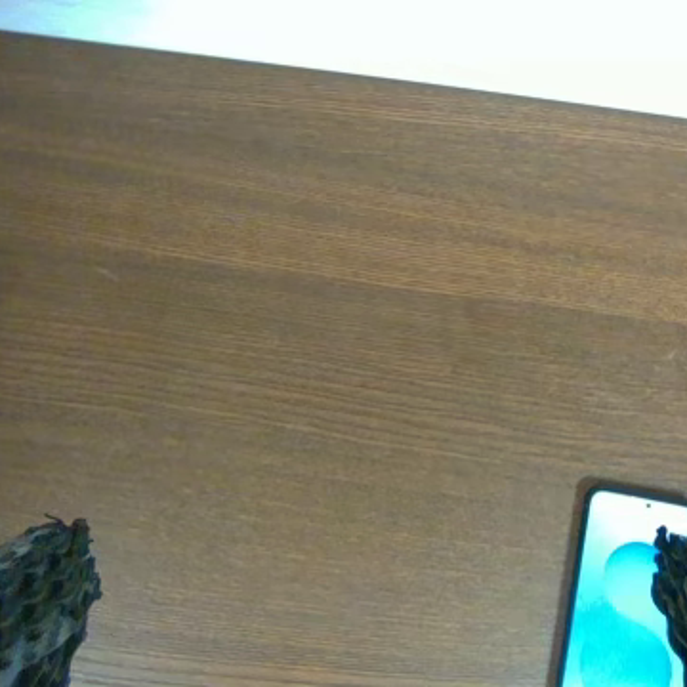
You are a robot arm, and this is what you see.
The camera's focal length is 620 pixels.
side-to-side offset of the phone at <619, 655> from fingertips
right: 142 millimeters
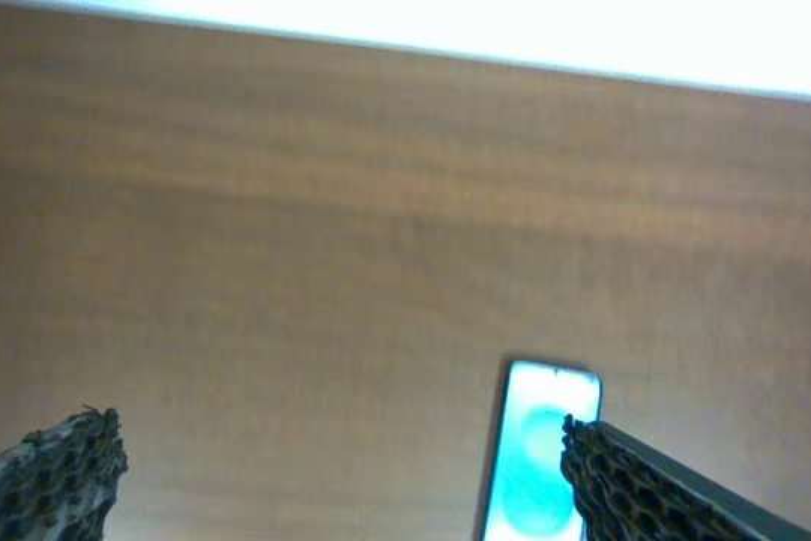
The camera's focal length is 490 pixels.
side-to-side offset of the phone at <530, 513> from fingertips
right: 139 millimeters
